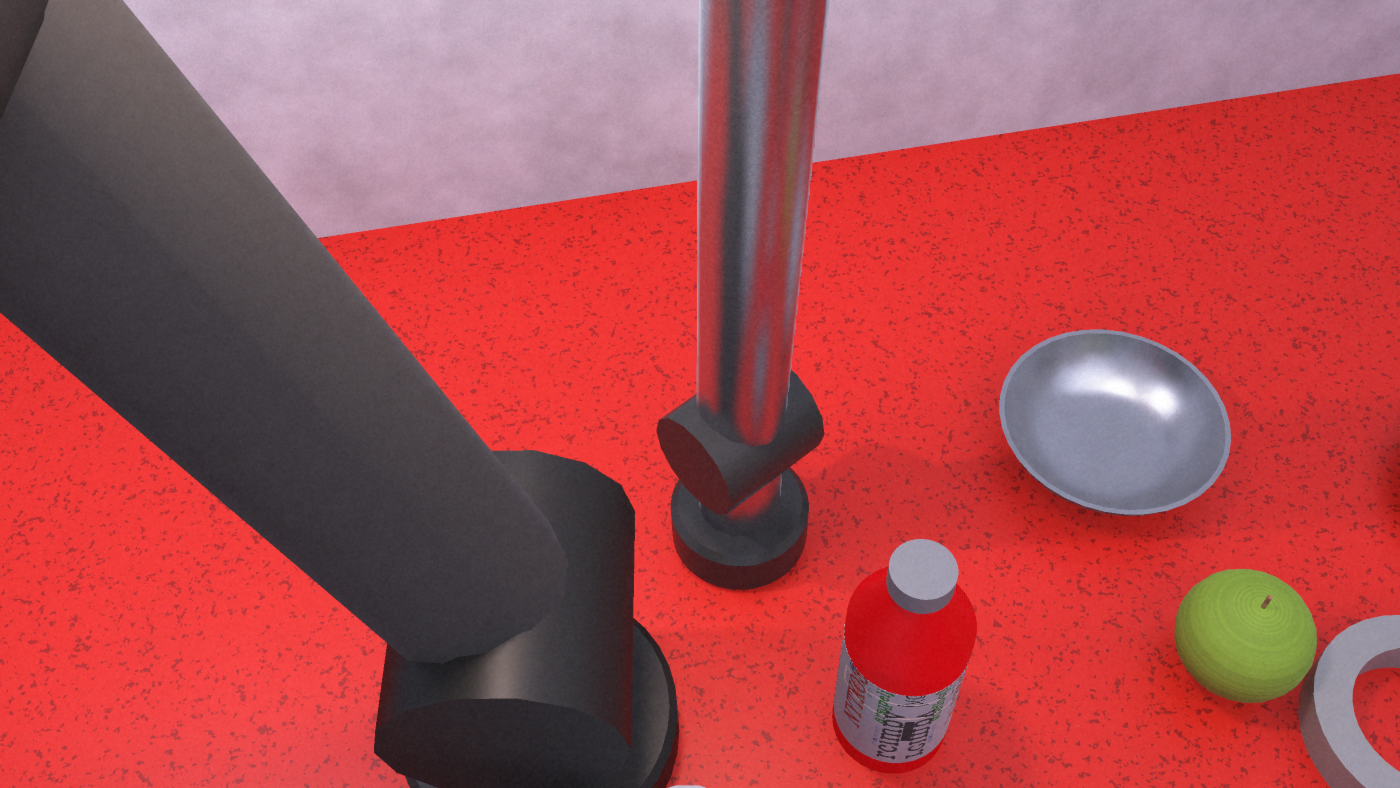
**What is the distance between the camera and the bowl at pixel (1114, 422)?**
about 82.2 cm

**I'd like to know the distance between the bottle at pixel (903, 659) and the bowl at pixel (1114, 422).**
about 29.0 cm

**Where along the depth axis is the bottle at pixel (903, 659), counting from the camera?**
about 60.3 cm

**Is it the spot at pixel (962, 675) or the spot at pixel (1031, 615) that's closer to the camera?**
the spot at pixel (962, 675)

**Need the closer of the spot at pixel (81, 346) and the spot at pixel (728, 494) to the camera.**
the spot at pixel (81, 346)

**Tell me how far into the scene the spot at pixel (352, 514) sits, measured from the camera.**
about 46.0 cm

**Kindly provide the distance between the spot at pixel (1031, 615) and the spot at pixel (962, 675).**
about 13.4 cm

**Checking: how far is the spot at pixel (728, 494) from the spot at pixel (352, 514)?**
about 25.1 cm

